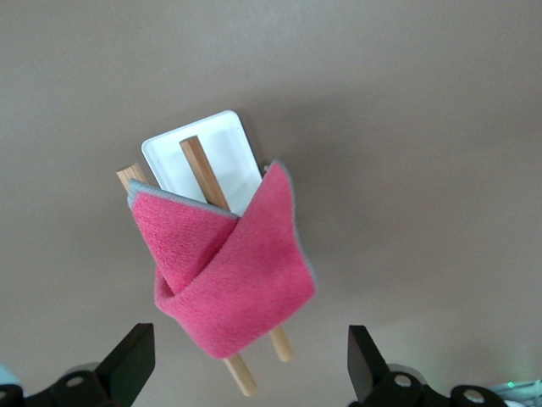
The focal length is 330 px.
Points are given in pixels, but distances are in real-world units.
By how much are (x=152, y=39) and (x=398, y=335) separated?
0.481 meters

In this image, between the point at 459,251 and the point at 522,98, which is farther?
the point at 459,251

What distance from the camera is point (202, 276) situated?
0.823 ft

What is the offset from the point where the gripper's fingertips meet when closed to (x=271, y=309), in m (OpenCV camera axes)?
(0.008, 0.027, 0.124)

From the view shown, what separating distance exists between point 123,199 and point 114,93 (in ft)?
0.375

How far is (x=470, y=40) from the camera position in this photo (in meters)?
0.314

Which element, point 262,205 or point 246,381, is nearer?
point 262,205

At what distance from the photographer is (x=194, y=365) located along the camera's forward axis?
1.584 ft

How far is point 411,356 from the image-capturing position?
0.490 meters

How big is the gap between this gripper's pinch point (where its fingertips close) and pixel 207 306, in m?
0.102

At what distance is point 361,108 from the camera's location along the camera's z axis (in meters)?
0.338

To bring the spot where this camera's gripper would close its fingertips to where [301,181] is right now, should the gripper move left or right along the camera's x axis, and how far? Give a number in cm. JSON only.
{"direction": "right", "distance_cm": 4.2}

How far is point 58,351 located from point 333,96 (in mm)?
498

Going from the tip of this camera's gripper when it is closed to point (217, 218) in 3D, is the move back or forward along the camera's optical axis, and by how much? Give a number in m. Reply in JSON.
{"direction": "forward", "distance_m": 0.092}

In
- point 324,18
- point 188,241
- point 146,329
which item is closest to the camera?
point 146,329

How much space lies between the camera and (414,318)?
1.505 ft

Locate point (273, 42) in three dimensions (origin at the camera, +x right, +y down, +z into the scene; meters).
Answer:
(0.000, -0.156, 0.310)

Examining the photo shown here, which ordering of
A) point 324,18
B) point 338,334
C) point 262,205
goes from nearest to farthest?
point 262,205 → point 324,18 → point 338,334

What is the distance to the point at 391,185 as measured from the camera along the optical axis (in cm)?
37.4

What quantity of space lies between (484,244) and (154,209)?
0.398m

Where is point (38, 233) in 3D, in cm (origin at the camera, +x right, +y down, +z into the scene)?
(-27.7, 3.1, 38.3)

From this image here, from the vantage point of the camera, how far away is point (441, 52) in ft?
1.042

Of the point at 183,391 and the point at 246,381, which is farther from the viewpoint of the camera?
the point at 183,391

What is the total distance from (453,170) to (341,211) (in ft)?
0.437

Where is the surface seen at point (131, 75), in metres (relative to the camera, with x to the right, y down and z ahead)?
(-0.138, -0.128, 0.317)

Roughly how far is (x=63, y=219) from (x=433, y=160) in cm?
42.6

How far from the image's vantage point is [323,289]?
43.2 cm
